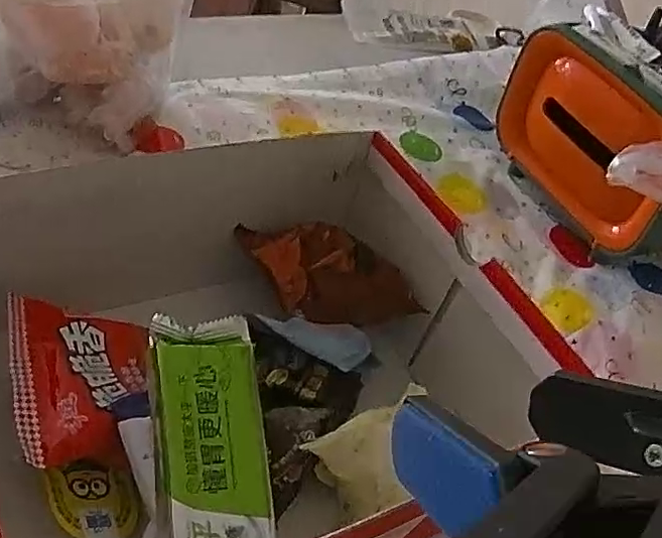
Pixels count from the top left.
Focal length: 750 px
I'm trying to tell which is farther from the camera, the spot at pixel (238, 107) or the spot at pixel (17, 33).
[A] the spot at pixel (17, 33)
[B] the spot at pixel (238, 107)
Answer: [B]
Of the spot at pixel (54, 486) and the spot at pixel (358, 147), which lies nearer to the camera?
[A] the spot at pixel (358, 147)
[B] the spot at pixel (54, 486)
Answer: [B]
What distance separates the spot at pixel (235, 302) from the camera?
[A] 47.3 cm
[B] 33.2 cm
Answer: [A]
Relative to the camera, is the spot at pixel (427, 476) nearer than the spot at pixel (209, 462)?
[A] Yes
[B] No
Answer: [A]
I'm wondering how far the spot at pixel (427, 476) is from the spot at pixel (54, 486).
[A] 13.2 cm
[B] 25.4 cm
[C] 49.1 cm
Answer: [B]
